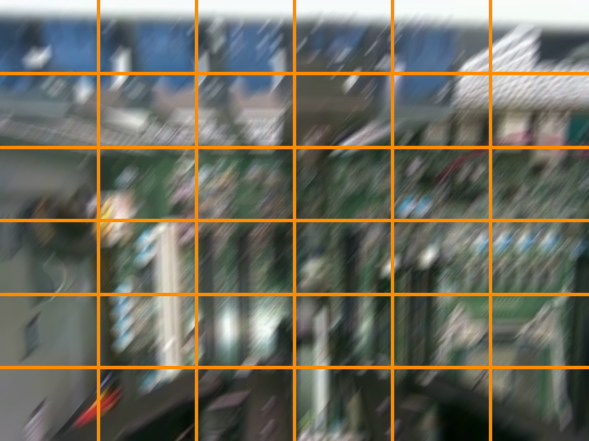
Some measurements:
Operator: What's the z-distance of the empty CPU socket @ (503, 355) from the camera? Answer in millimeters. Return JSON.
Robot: {"answer_mm": 220}
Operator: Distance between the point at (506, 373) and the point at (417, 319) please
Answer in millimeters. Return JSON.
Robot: {"answer_mm": 68}
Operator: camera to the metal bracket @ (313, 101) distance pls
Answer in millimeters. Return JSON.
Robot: {"answer_mm": 98}
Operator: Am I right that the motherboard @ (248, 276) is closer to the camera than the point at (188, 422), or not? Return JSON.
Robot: {"answer": false}
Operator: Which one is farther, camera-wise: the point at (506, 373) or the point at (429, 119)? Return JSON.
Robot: {"answer": "point at (506, 373)"}
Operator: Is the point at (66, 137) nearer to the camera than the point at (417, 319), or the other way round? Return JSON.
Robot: {"answer": "point at (66, 137)"}
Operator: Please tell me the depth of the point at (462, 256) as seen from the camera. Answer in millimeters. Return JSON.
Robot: {"answer_mm": 216}
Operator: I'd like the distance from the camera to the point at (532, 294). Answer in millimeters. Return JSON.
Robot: {"answer_mm": 219}
